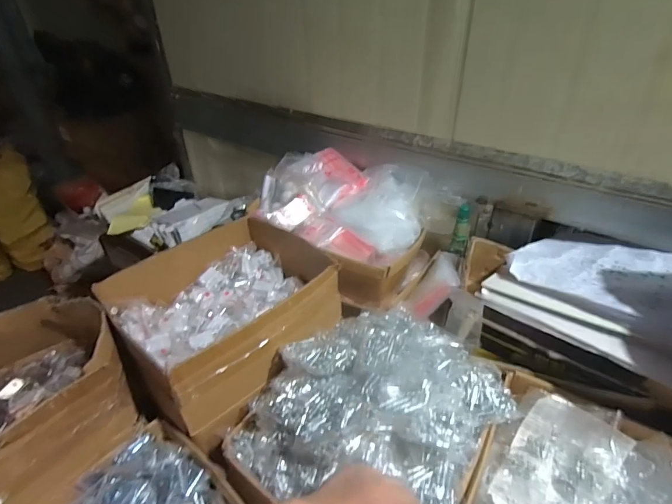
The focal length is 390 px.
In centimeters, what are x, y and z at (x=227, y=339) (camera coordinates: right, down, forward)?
(-14.3, 11.5, 51.7)

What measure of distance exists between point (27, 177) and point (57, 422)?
81.84 inches

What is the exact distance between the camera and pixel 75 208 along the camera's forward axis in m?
2.162

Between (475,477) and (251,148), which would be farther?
(251,148)

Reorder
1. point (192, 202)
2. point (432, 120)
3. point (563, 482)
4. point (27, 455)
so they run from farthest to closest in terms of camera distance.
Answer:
point (192, 202) → point (432, 120) → point (563, 482) → point (27, 455)

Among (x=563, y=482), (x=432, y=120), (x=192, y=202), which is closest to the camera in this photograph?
(x=563, y=482)

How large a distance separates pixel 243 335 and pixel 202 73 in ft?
2.908

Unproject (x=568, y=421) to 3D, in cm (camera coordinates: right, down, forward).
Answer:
(32.1, 23.4, 54.6)

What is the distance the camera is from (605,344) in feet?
1.696

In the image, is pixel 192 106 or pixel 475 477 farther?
pixel 192 106

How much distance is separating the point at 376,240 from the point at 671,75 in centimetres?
47.8

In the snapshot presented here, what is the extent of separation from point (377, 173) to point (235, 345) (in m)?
0.521

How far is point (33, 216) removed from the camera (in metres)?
2.110

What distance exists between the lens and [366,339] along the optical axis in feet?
1.776

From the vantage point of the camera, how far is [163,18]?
1102 millimetres

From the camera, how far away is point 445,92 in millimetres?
733

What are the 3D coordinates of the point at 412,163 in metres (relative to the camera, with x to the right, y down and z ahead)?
(0.162, -0.188, 0.835)

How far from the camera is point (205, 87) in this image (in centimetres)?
112.8

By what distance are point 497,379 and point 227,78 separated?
98.5cm

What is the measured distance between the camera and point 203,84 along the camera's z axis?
44.33 inches

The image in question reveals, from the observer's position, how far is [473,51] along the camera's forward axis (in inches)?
26.63

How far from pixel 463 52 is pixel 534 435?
0.622m

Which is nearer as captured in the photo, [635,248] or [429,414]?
[429,414]
